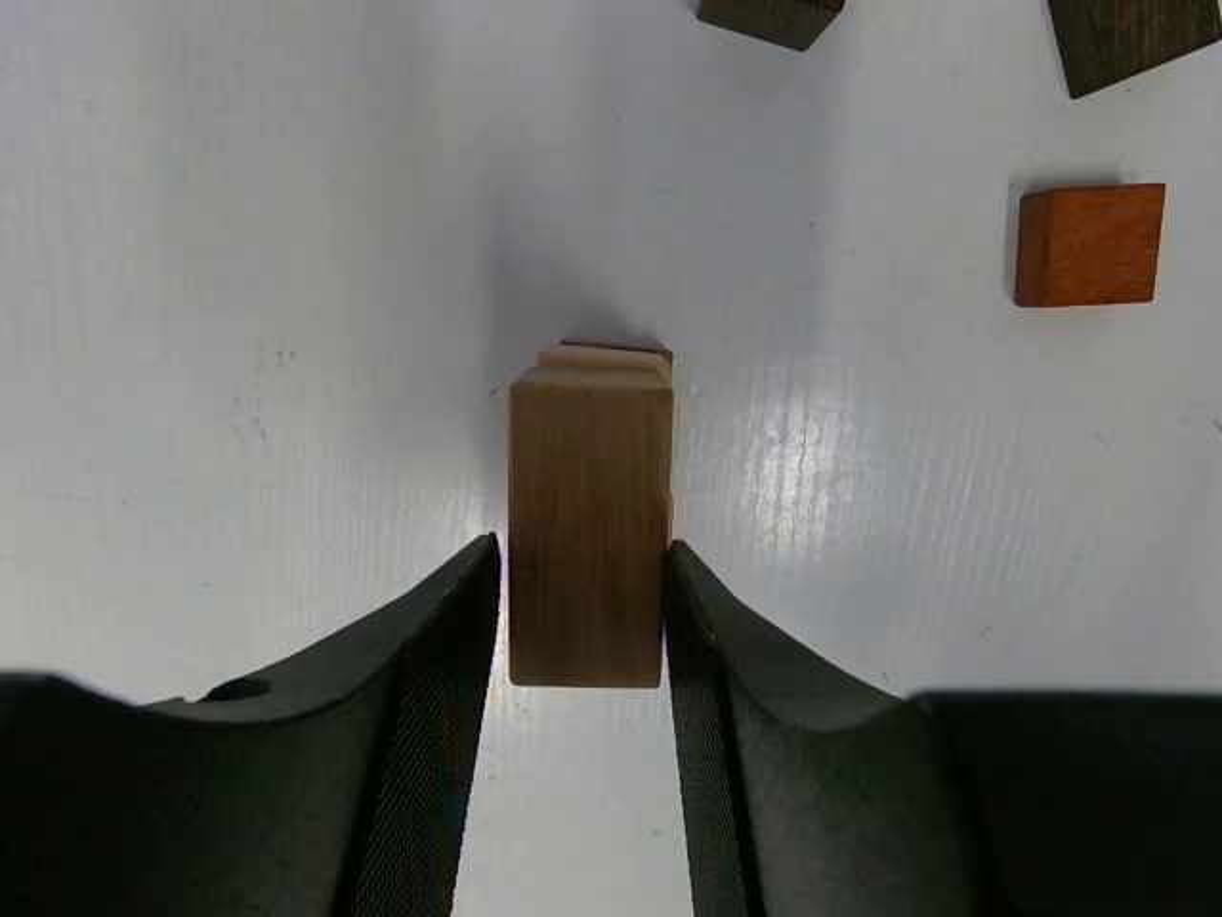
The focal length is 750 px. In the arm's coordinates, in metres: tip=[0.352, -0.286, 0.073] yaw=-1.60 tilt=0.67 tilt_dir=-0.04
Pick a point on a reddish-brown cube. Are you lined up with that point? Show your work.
Reddish-brown cube: pixel (1089, 239)
Where the gripper would land if it went straight down: (578, 552)
Offset right in the picture ≈ 0.127 m
Offset up in the picture ≈ 0.066 m
Picture right, in the arm's axes = (cos(yaw), sin(yaw)) = (cos(-1.60), sin(-1.60)) = (-0.029, -1.000)
Picture up, in the arm's axes = (-sin(yaw), cos(yaw)) = (1.000, -0.029)
Move = offset right × picture right + offset up × picture up = 0.127 × (-0.029, -1.000) + 0.066 × (1.000, -0.029) = (0.062, -0.129) m
Target = tip + move = (0.352, -0.286) + (0.062, -0.129) = (0.414, -0.415) m
Length of the move = √(0.062² + (-0.129)²) = 0.143 m
Lined up (within 0.02 m)? 0.143 ≥ 0.02, so no
